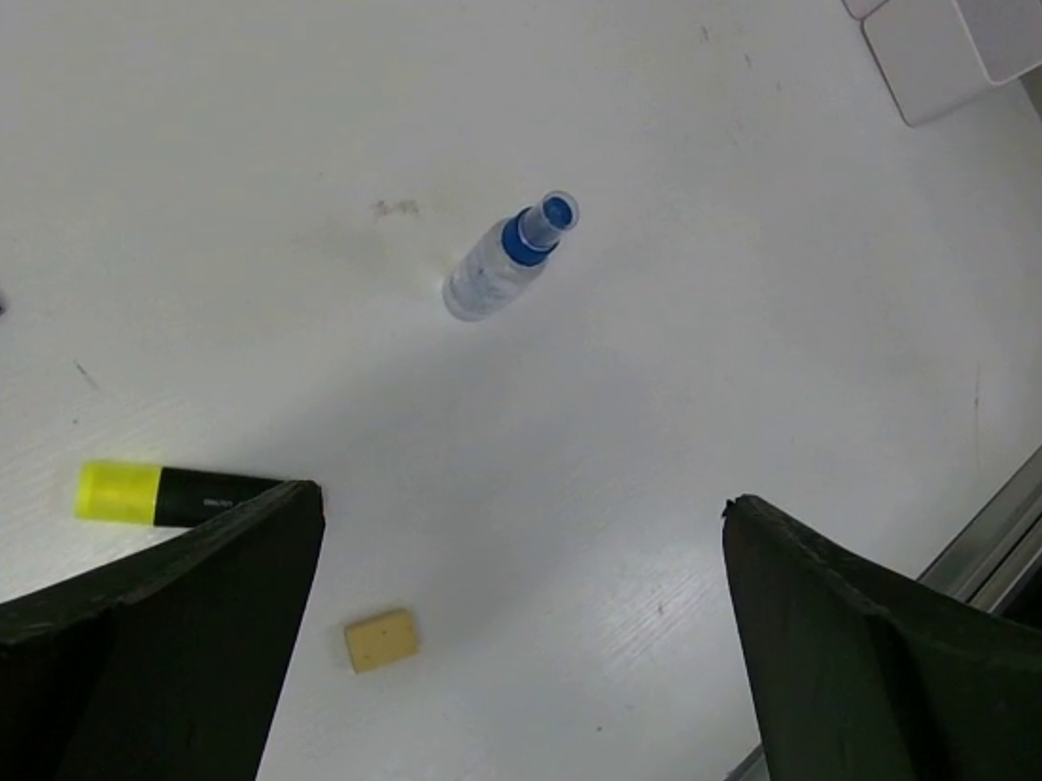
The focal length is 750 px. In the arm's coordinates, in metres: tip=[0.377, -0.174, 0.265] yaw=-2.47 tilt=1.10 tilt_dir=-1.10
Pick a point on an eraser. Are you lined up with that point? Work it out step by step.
Eraser: pixel (382, 640)
Spot straight below the gripper: (354, 534)
Offset right in the image ~ 0.015 m
Offset up in the image ~ -0.052 m
Image right, in the arm's axes = (cos(yaw), sin(yaw)) = (cos(-2.47), sin(-2.47)) = (-0.783, -0.622)
Image up, in the arm's axes = (-sin(yaw), cos(yaw)) = (0.622, -0.783)
Move = offset right * image right + offset up * image up = 0.015 * (-0.783, -0.622) + (-0.052) * (0.622, -0.783) = (-0.044, 0.031) m
Target = tip + move = (0.377, -0.174) + (-0.044, 0.031) = (0.333, -0.143) m
Length of the move = sqrt((-0.044)**2 + 0.031**2) = 0.054 m
Lined up (within 0.02 m)? 0.054 >= 0.02, so no
